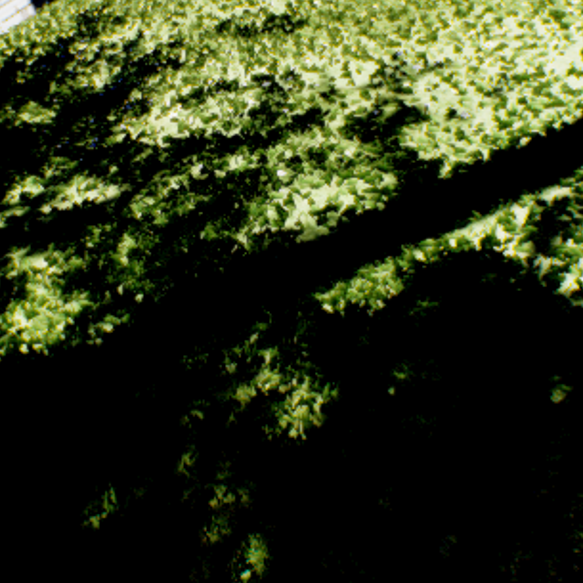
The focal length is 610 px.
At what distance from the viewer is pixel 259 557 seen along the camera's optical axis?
335 cm

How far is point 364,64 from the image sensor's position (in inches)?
282

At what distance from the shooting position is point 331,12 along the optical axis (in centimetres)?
839

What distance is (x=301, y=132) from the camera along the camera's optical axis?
6144 mm

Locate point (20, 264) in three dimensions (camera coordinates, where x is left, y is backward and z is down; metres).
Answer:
(2.35, -5.16, -0.24)

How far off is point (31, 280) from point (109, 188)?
1368 mm

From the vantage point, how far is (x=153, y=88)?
7.31m

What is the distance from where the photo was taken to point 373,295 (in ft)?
14.6

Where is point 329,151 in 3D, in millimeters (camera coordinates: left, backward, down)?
(-362, -5748, -1342)

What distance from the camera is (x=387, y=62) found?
23.4ft

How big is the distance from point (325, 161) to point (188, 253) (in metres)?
1.70

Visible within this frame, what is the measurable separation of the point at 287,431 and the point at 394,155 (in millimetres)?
2850

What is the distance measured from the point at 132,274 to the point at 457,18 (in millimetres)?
5661

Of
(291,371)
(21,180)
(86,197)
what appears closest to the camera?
(291,371)

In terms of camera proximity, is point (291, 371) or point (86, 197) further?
point (86, 197)

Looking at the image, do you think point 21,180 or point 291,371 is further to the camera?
point 21,180

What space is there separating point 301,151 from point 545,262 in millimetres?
2410

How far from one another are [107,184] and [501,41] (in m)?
4.97

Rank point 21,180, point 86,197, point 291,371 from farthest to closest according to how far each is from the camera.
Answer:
point 21,180 → point 86,197 → point 291,371

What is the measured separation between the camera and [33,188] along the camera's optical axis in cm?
616

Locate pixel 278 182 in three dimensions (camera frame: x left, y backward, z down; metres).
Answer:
(0.12, -5.44, -0.99)

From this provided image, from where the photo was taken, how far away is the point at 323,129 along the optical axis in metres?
6.10
